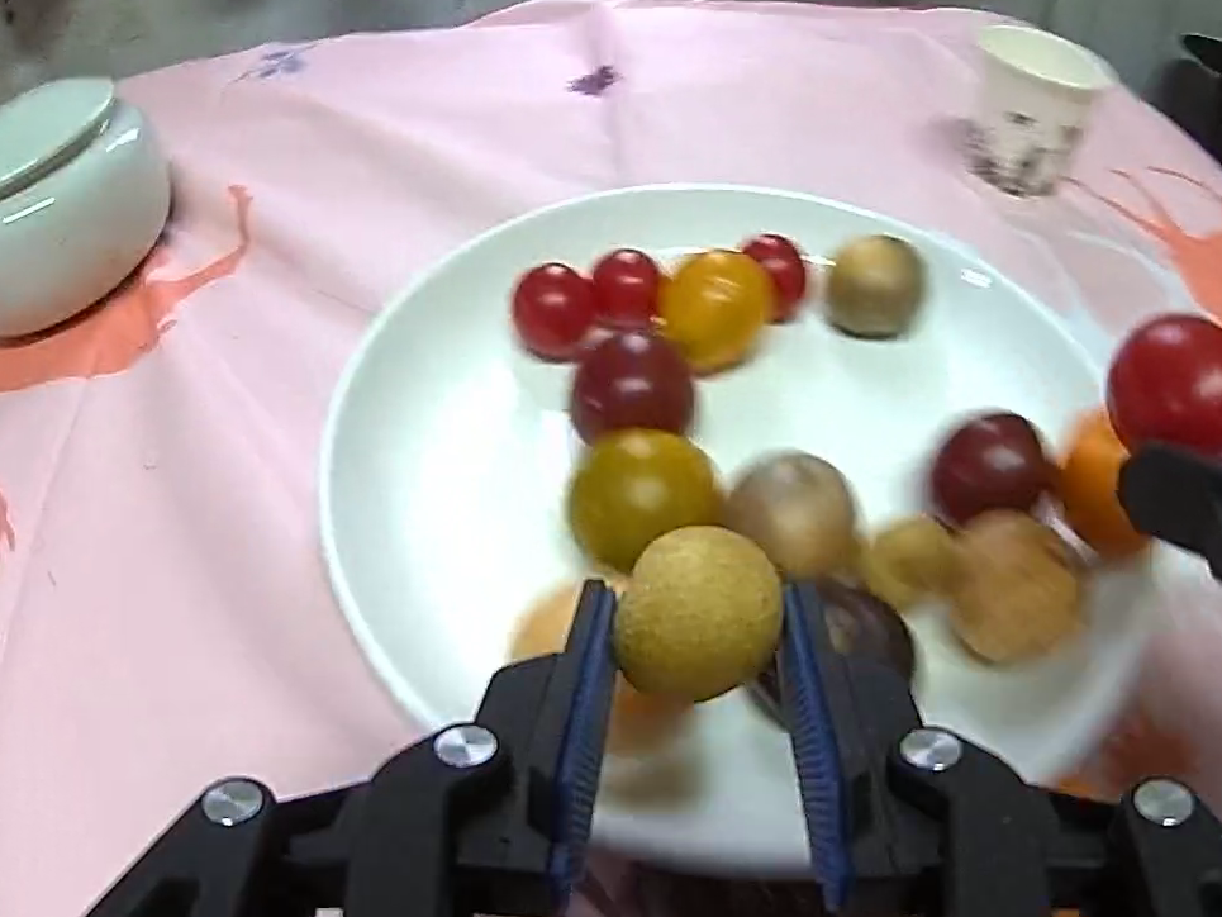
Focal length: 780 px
1. Teleop here, how wide is the small yellow fruit at 697,618 so I can set the jaws?
The estimated width of the small yellow fruit at 697,618 is 23 mm.
2. Of the white plate and the paper cup, which has the smaller depth?
The white plate and the paper cup differ in depth, and the closer of them is the white plate.
3. dist the paper cup at 1042,86 to the small yellow fruit at 697,618?
As the crow flies, the paper cup at 1042,86 to the small yellow fruit at 697,618 is 326 mm.
4. Can you tell me which is farther away, the orange at 1090,464 or the small yellow fruit at 697,618?
For the orange at 1090,464 versus the small yellow fruit at 697,618, the deeper object is the orange.
